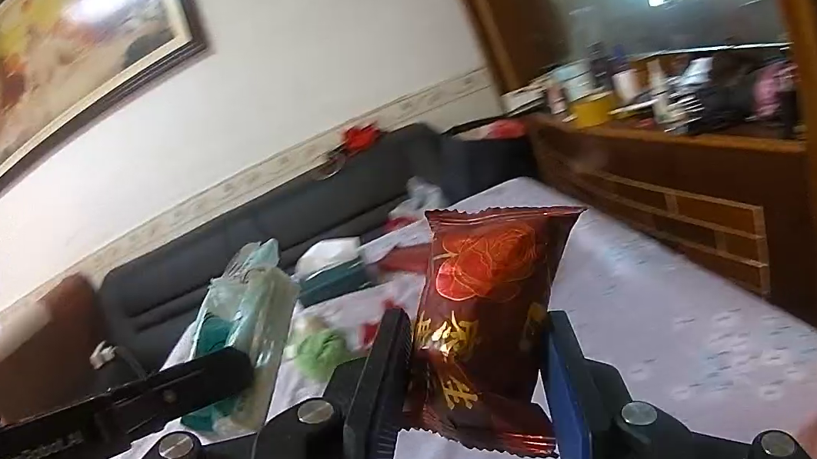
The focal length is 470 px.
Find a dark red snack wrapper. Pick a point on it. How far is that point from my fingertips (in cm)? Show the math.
Where the fingertips would meet: at (473, 330), depth ≈ 12.9 cm
Dark red snack wrapper: at (491, 299), depth ≈ 10.0 cm
Forward = object depth - fingertip depth = 10.0 - 12.9 = -2.9 cm
Right of the fingertips ≈ 0.4 cm
Down from the fingertips ≈ -1.5 cm
Straight-line distance = √(forward² + right² + down²) = √((-2.9)² + 0.4² + (-1.5)²) = 3.3 cm
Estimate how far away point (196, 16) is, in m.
1.75
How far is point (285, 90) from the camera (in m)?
1.93
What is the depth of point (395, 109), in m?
2.04
